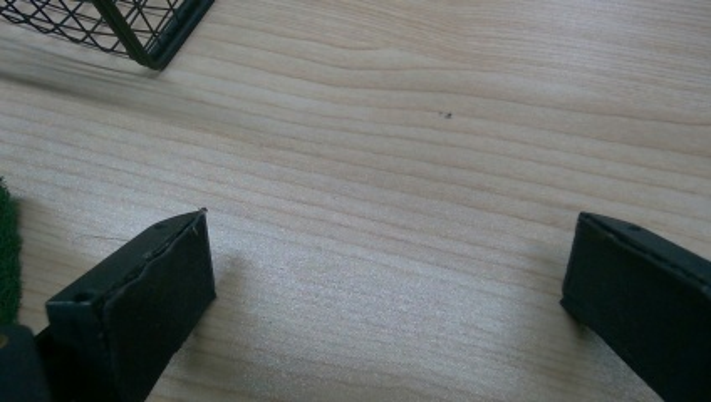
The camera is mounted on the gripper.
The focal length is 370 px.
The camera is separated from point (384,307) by 9.4 cm.
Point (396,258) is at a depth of 10.0 cm.
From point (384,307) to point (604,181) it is 7.7 cm.
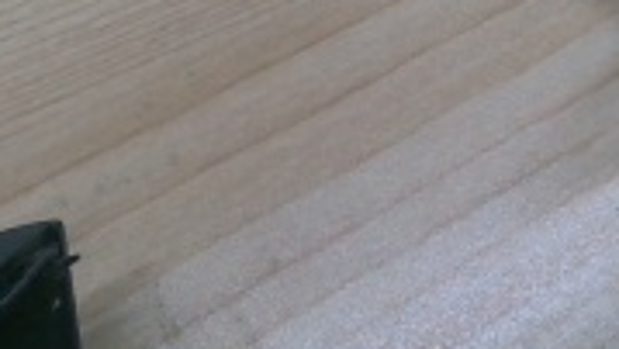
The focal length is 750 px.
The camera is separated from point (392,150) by 11.1 cm.
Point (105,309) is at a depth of 10.2 cm.
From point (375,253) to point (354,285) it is 0.5 cm.
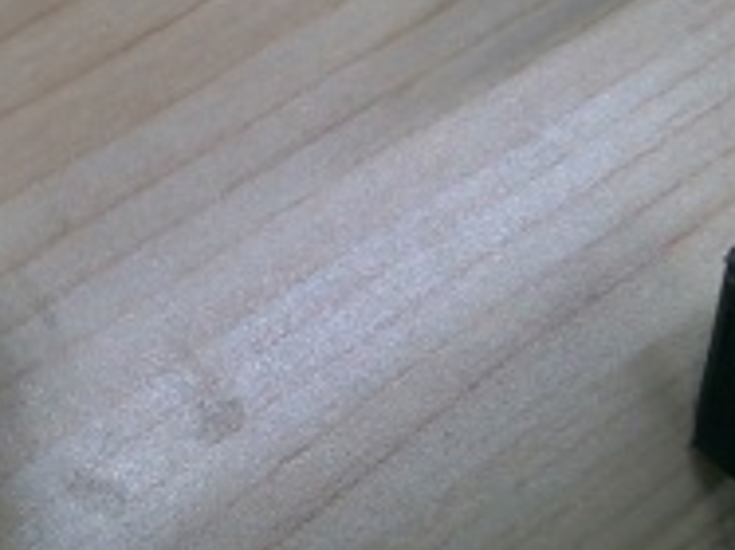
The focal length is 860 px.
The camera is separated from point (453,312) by 10.7 cm.
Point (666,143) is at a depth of 11.9 cm.
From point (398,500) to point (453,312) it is 2.3 cm.
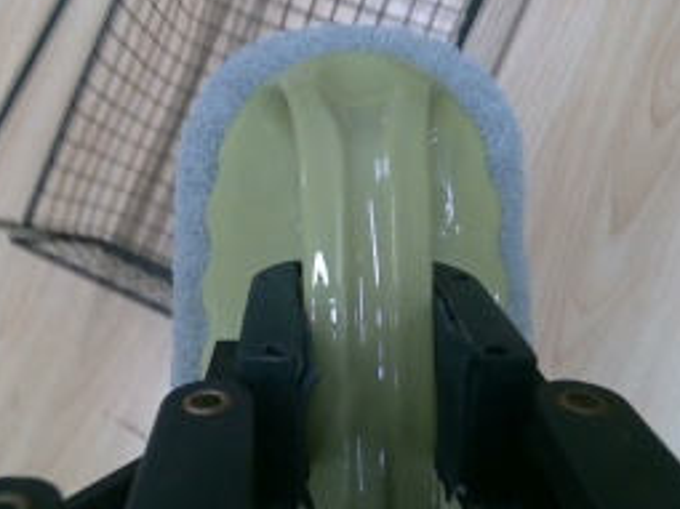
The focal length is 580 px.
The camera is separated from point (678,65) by 29.9 cm.
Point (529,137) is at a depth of 30.4 cm.
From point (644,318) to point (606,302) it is 1.9 cm.
